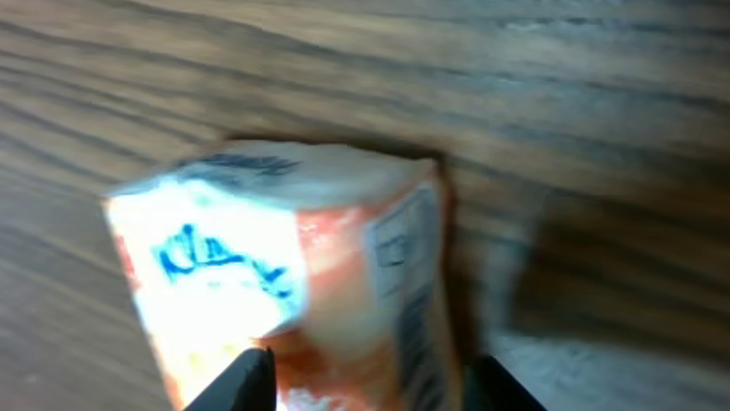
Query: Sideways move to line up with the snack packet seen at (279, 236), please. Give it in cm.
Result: Roughly 1.3 centimetres to the left.
